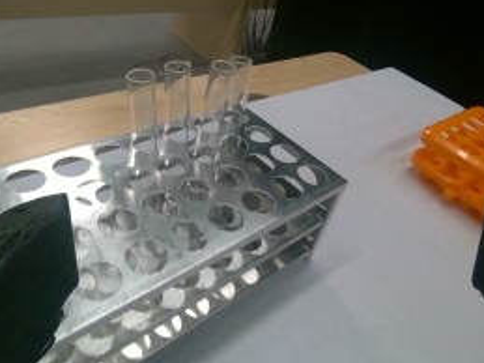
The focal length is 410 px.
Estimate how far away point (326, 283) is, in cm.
28.3
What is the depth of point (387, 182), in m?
0.387
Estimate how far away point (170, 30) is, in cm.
226.8
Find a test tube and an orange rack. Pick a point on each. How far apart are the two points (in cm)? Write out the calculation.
Test tube: at (142, 77), depth ≈ 21.4 cm
Orange rack: at (481, 158), depth ≈ 35.3 cm
Gap across the image ≈ 26.7 cm
Depth gap = 35.3 − 21.4 = 13.9 cm
Straight-line distance = √(gap across the image² + depth gap²) = √(26.7² + 13.9²) = 30.1 cm
